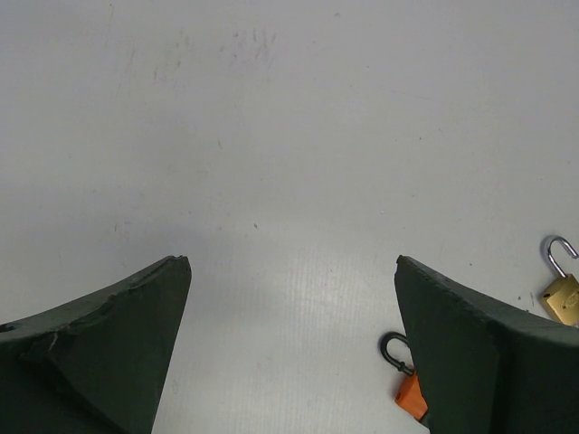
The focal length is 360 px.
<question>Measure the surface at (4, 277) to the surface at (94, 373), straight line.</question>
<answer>~31.6 centimetres.</answer>
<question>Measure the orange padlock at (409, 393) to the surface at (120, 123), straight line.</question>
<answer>~38.7 centimetres.</answer>
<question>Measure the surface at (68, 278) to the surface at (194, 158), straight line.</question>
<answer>~16.2 centimetres.</answer>
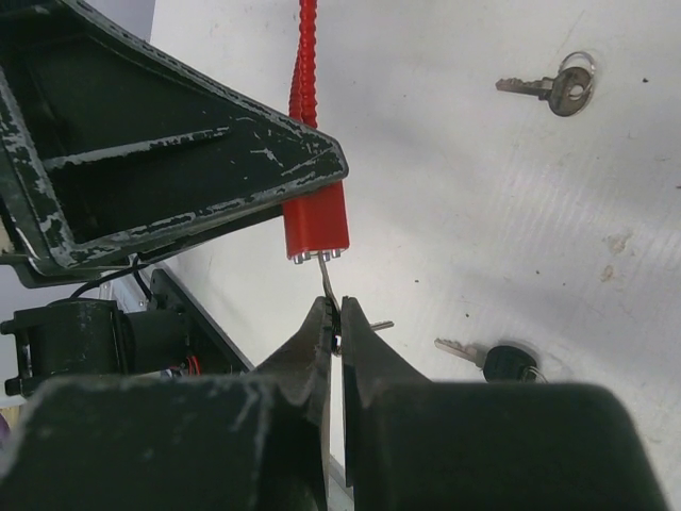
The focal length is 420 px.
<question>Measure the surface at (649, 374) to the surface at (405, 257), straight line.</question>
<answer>~12.4 centimetres.</answer>
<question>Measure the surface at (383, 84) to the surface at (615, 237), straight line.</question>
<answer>~15.3 centimetres.</answer>
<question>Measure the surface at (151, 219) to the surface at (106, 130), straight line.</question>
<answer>~2.7 centimetres.</answer>
